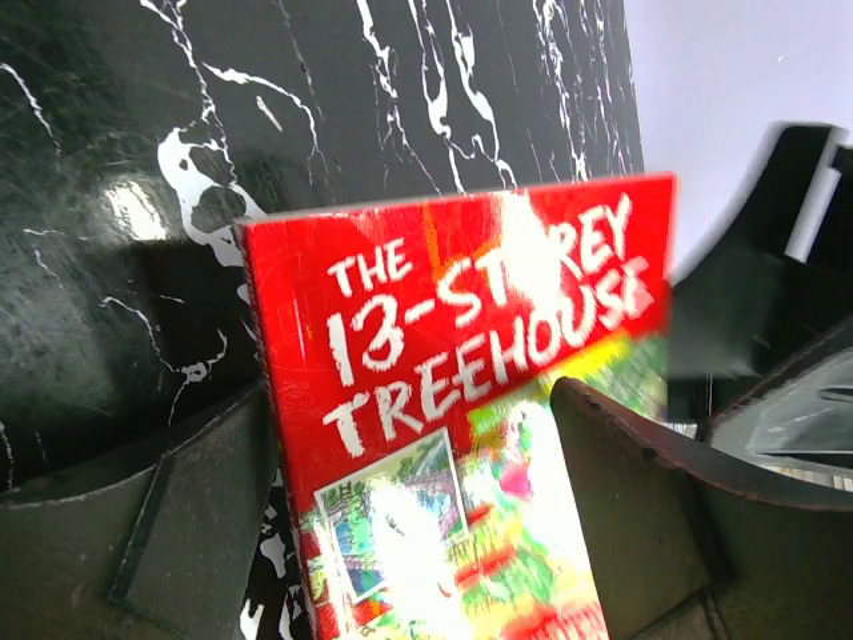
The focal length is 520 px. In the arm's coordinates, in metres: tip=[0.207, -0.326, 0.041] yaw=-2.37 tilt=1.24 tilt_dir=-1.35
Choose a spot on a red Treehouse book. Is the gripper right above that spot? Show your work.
Red Treehouse book: pixel (421, 326)
Spot straight below the gripper: (421, 392)
Offset right in the picture ≈ -0.022 m
Offset up in the picture ≈ 0.017 m
Picture right, in the arm's axes = (cos(yaw), sin(yaw)) = (cos(-2.37), sin(-2.37)) = (-0.717, -0.697)
Picture up, in the arm's axes = (-sin(yaw), cos(yaw)) = (0.697, -0.717)
Move = offset right × picture right + offset up × picture up = -0.022 × (-0.717, -0.697) + 0.017 × (0.697, -0.717) = (0.028, 0.003) m
Target = tip + move = (0.207, -0.326) + (0.028, 0.003) = (0.235, -0.323) m
Length of the move = √(0.028² + 0.003²) = 0.028 m
Lined up (within 0.02 m)? 0.028 ≥ 0.02, so no
